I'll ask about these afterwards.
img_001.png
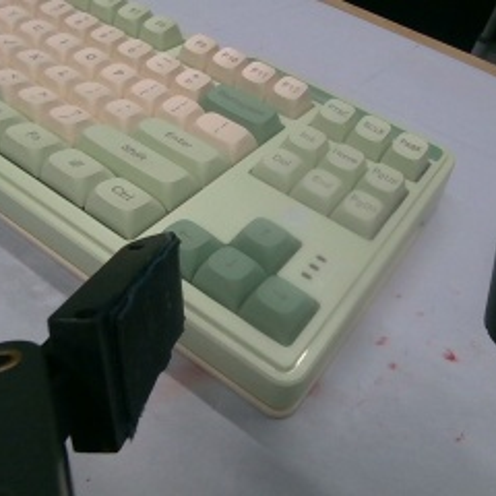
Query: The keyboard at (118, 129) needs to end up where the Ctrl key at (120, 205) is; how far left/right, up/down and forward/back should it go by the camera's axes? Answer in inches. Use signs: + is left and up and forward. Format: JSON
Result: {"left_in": -0.5, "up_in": -1.4, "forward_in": -1.3}
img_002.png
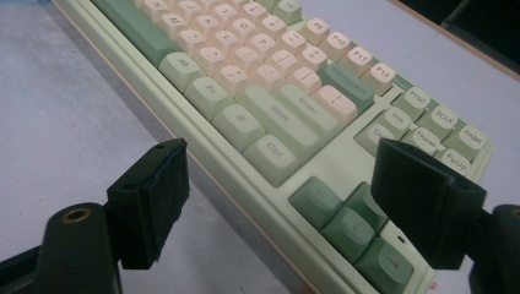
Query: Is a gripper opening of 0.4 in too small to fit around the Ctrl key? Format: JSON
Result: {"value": true}
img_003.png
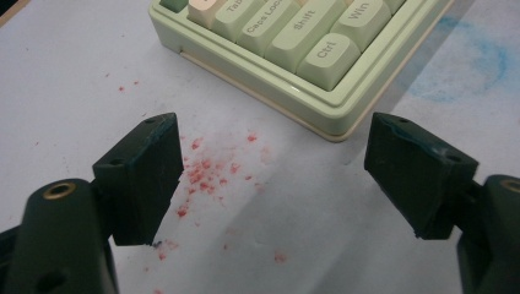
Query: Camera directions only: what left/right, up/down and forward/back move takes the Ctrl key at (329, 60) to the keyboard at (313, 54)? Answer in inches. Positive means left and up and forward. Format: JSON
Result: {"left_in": 0.2, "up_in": 0.2, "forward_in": 0.2}
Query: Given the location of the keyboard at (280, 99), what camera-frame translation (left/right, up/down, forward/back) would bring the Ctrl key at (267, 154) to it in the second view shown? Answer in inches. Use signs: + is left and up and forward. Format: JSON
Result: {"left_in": -0.3, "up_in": 1.2, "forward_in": 1.0}
